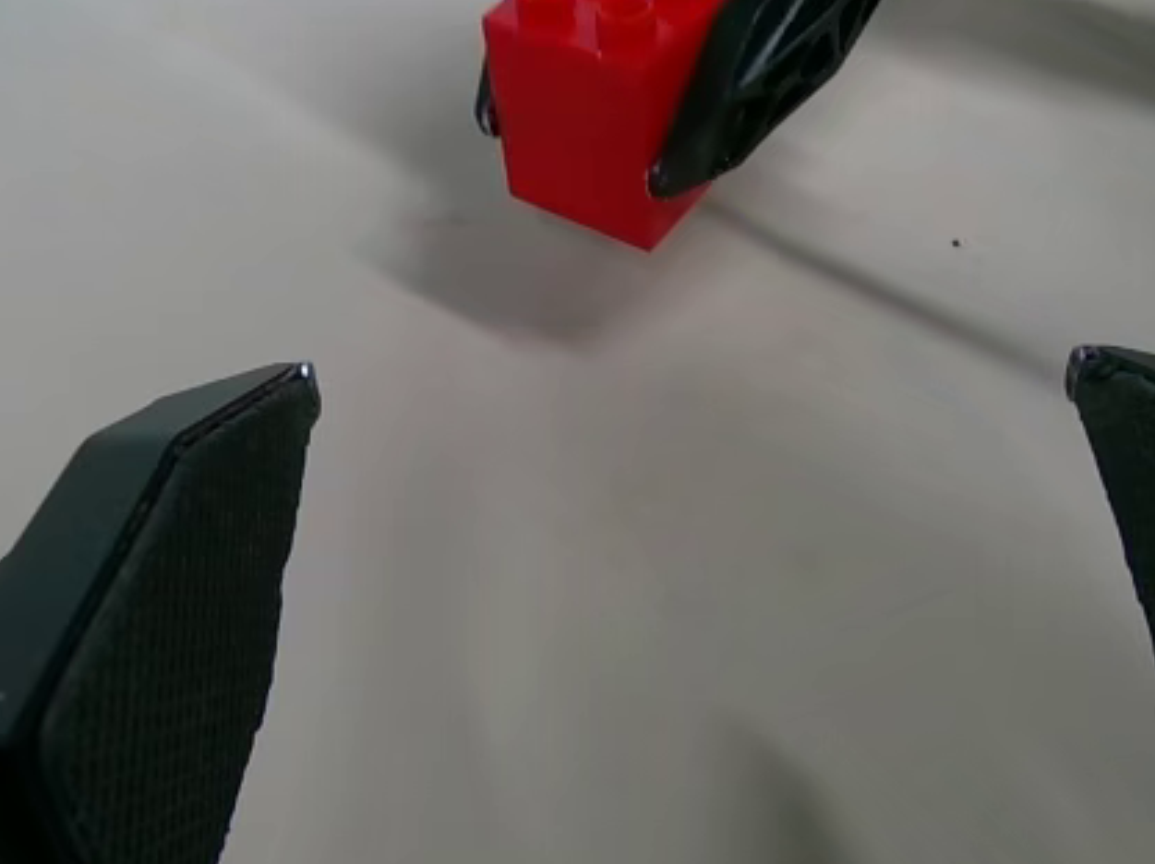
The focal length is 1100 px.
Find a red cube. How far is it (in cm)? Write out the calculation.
Pixel: (596, 31)
Endpoints: (490, 67), (679, 94)
Size in pixels = sqrt((679 - 490)^2 + (94 - 67)^2) = 191 px
Physical size: about 3.2 cm
Distance from the camera = focal length * physical size / size in pixels = 1100 * 3.2 / 191 = 18.4 cm
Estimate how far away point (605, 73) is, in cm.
17.1
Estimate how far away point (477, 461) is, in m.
0.173
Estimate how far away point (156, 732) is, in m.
0.067
